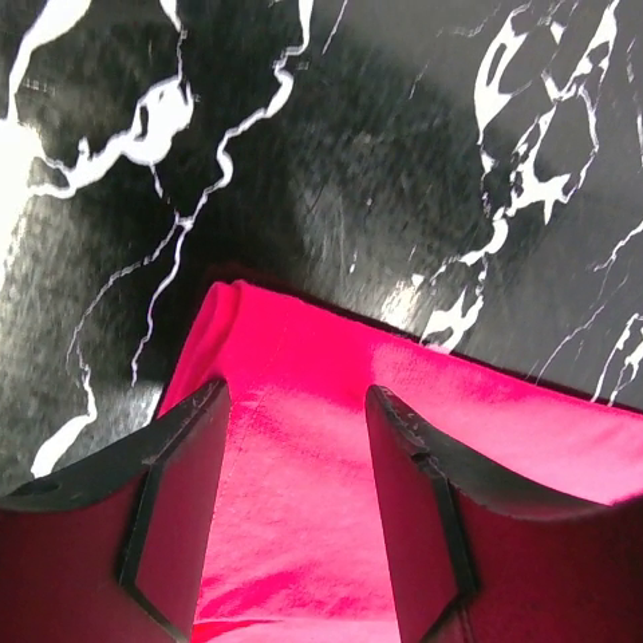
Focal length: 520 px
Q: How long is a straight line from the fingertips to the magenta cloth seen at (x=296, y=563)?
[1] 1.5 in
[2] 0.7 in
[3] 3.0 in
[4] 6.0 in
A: [3] 3.0 in
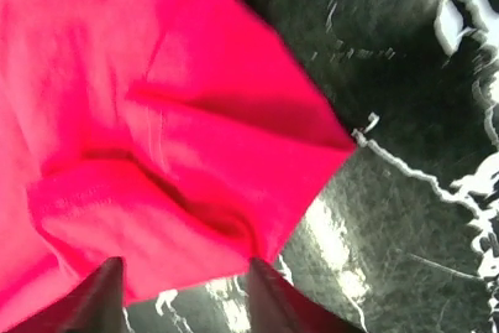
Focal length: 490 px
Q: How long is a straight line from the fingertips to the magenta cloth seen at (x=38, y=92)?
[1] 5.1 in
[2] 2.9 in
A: [1] 5.1 in
